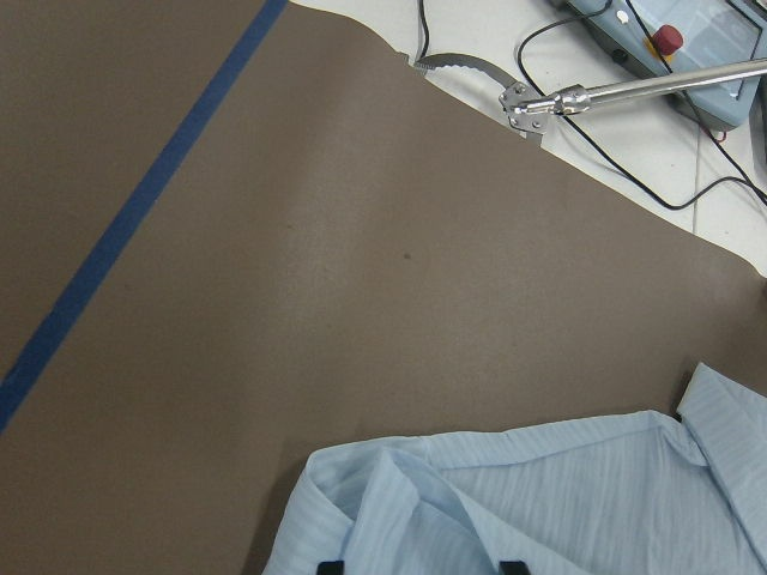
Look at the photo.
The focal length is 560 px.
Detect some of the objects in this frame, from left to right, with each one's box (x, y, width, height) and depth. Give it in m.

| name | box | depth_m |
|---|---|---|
| light blue striped shirt | [265, 365, 502, 210] | 0.284 |
| silver metal rod | [587, 59, 180, 48] | 0.531 |

